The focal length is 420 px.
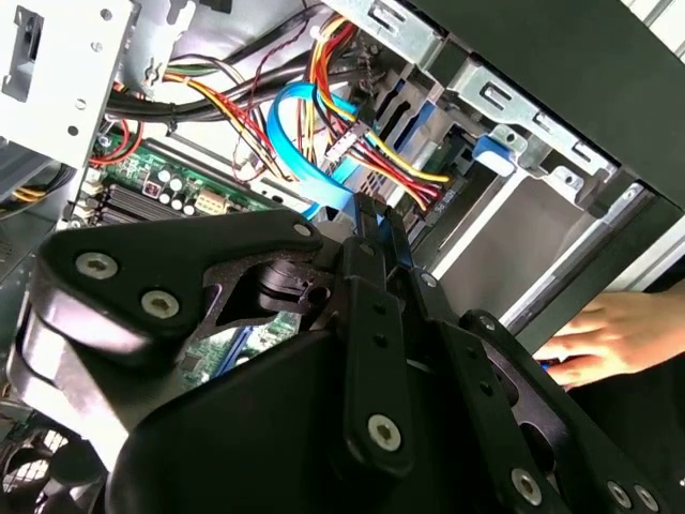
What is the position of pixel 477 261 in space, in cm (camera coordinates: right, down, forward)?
(9.0, 0.4, 27.8)

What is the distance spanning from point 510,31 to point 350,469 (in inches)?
5.28

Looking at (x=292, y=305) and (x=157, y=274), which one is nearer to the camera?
(x=157, y=274)

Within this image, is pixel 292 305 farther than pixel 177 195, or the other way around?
pixel 177 195

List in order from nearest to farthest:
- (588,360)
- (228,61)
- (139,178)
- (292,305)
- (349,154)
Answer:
(292,305)
(349,154)
(228,61)
(139,178)
(588,360)

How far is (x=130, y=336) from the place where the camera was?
0.212 feet

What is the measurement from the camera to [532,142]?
0.570 ft

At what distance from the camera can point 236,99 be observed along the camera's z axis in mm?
243

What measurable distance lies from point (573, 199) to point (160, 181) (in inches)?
10.35

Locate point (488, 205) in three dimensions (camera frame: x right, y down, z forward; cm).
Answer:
(6.6, -2.2, 18.8)

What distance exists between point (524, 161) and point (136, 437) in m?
0.174

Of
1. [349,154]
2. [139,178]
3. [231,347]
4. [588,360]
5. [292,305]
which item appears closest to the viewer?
[292,305]

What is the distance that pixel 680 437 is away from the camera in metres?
0.531

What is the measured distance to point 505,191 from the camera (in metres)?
0.185

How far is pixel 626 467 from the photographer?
87 millimetres

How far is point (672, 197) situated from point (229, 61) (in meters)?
0.257

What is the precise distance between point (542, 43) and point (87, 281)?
14.5 cm

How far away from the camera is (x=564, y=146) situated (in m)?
0.160

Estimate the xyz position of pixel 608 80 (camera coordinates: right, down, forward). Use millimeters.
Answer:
(92, -60, 144)

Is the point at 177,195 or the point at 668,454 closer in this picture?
the point at 177,195

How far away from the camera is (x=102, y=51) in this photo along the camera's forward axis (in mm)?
131

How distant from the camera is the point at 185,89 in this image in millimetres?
268

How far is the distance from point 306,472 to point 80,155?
13.9 centimetres
